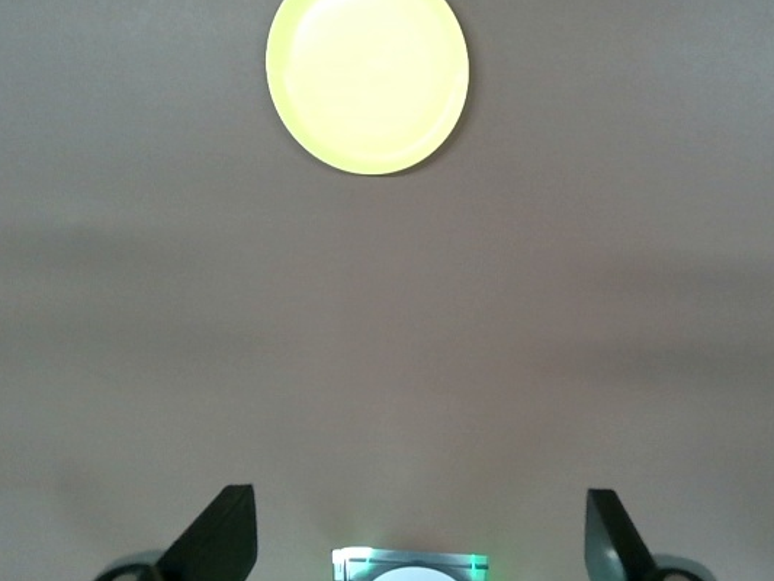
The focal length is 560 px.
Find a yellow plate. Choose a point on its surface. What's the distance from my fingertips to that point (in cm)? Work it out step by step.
Where the fingertips would meet: at (427, 503), depth ≈ 16.4 cm
Yellow plate: at (368, 64), depth ≈ 52.3 cm
Ahead = object depth − fingertip depth = 52.3 − 16.4 = 35.9 cm
Right of the fingertips ≈ -7.9 cm
Down from the fingertips ≈ -27.8 cm
Distance = √(ahead² + right² + down²) = √(35.9² + (-7.9)² + (-27.8)²) = 46.1 cm
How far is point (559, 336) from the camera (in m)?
0.607
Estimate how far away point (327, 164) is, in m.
0.555
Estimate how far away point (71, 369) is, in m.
0.628
